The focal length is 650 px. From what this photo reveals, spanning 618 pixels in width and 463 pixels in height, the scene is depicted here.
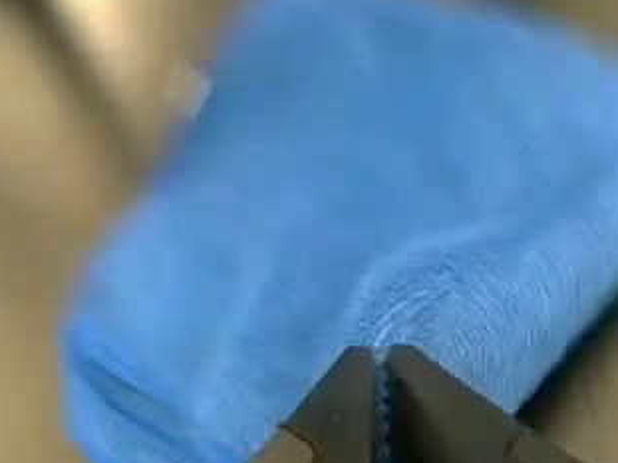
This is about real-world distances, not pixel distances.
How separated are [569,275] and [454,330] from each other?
28mm

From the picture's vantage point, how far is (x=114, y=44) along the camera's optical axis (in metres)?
0.280

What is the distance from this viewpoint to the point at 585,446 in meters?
0.127

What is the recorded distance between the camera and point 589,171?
0.487 ft

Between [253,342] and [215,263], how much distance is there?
2.9cm

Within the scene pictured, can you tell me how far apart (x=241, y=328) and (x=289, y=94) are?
7.9 cm

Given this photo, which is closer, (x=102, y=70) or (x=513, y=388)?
(x=513, y=388)

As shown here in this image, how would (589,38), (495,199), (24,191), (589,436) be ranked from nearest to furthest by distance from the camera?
(589,436) < (495,199) < (589,38) < (24,191)

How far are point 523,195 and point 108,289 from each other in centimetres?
11.5

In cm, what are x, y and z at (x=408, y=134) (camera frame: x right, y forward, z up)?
(2.7, 17.6, 2.6)

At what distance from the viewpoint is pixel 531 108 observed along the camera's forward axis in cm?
16.5

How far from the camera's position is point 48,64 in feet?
0.956

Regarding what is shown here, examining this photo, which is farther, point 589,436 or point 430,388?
point 589,436

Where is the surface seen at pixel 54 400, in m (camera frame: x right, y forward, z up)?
(-0.074, 0.184, -0.049)

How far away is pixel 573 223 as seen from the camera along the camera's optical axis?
14.1 centimetres

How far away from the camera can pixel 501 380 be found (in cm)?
12.7

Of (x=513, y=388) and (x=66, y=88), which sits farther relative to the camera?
(x=66, y=88)

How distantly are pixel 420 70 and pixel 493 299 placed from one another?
8.0cm

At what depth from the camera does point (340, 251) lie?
16.5 centimetres

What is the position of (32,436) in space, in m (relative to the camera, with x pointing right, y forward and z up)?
(-0.078, 0.180, -0.058)

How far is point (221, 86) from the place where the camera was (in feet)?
0.714

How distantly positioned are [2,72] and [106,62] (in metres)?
0.065

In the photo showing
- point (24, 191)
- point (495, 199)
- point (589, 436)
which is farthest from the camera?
point (24, 191)
